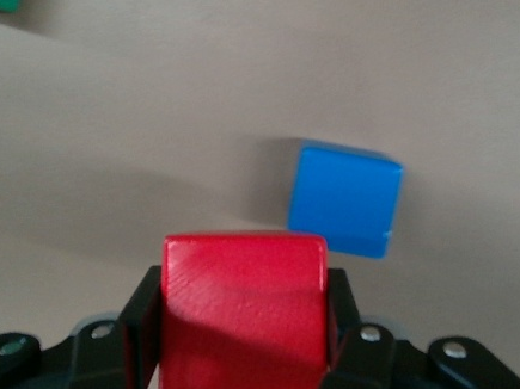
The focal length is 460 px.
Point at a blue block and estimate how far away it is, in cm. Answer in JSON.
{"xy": [344, 199], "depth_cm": 22.7}
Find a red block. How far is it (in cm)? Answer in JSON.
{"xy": [243, 316], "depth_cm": 14.2}
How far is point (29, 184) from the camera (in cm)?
27.8
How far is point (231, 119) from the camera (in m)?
0.273
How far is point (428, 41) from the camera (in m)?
0.267
